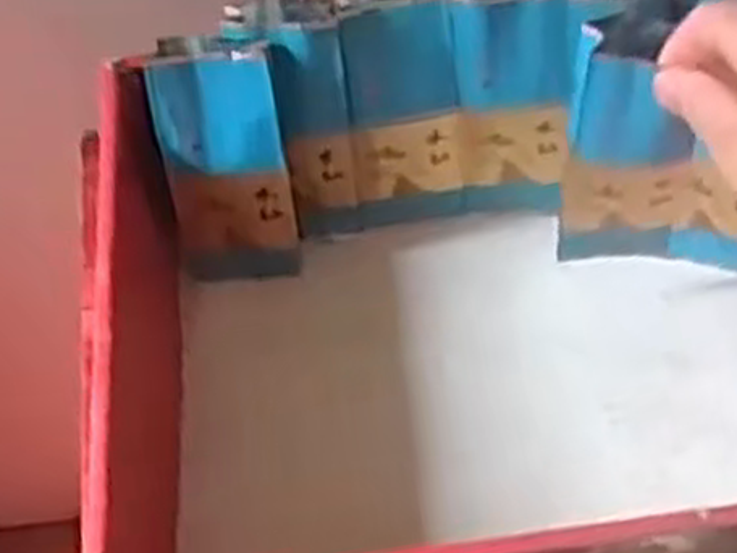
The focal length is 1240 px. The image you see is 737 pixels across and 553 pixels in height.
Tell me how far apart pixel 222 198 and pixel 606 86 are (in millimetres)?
204

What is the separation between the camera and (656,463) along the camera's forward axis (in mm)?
567

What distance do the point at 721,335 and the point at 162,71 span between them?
29.1 cm

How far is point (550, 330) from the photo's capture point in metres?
0.610

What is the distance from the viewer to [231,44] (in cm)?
57.9

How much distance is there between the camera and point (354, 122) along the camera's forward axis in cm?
62.1

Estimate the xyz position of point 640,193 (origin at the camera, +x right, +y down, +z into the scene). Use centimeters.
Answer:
(12.4, -3.8, 55.6)

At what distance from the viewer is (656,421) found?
0.578 metres

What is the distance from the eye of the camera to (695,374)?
0.585 meters

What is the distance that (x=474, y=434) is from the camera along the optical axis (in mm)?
589

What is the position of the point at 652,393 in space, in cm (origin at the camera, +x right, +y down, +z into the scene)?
(13.7, 5.6, 58.5)

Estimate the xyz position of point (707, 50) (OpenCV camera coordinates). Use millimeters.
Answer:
(127, -84, 457)

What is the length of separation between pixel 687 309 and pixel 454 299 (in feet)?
0.381

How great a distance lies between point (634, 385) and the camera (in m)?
0.590

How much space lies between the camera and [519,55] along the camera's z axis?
599 millimetres

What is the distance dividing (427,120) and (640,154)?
0.453 ft
